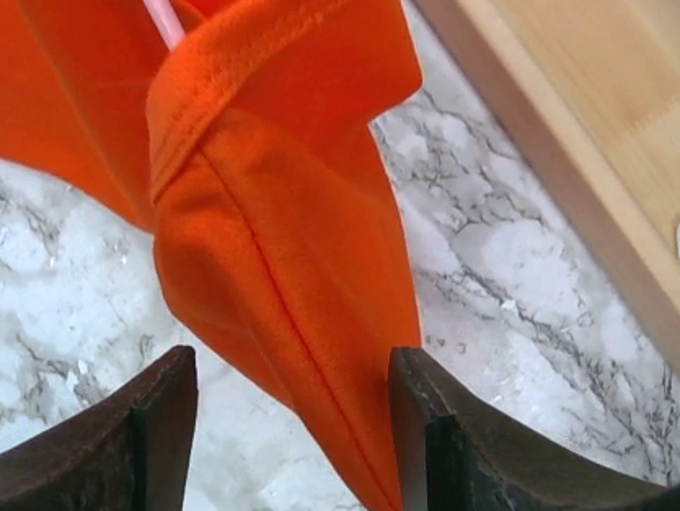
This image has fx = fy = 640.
**Question:** Depth check: which is nearer the camera, pixel (356, 38) or pixel (411, 146)?
**Answer:** pixel (356, 38)

**Question:** What's the z-distance of pixel (638, 371) from the camera, in inches?
**Answer:** 14.3 in

**Question:** Next, the distance between pixel (393, 144) and pixel (356, 38). Answer in inches.
**Answer:** 9.3 in

